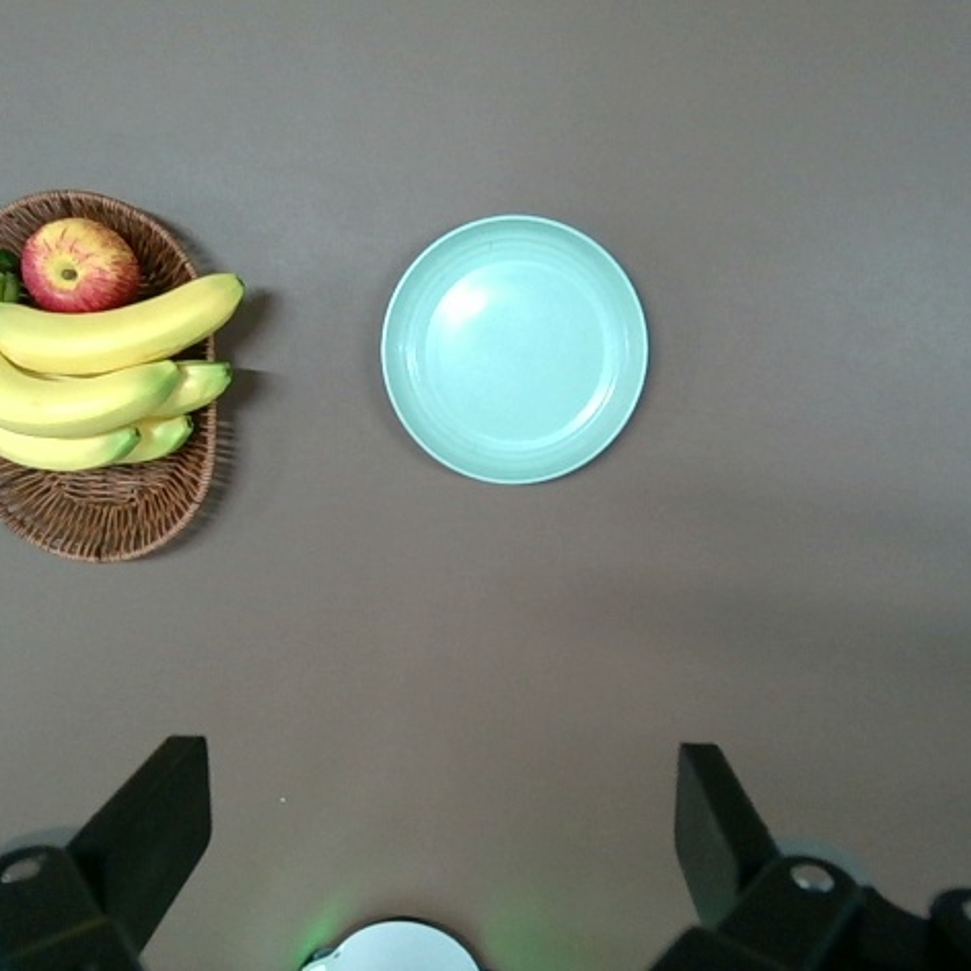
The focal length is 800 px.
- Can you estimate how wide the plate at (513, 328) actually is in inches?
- Approx. 7.8in.
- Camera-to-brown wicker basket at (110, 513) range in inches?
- Approx. 25.1in.
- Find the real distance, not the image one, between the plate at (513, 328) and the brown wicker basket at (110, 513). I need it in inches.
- Approx. 14.0in.
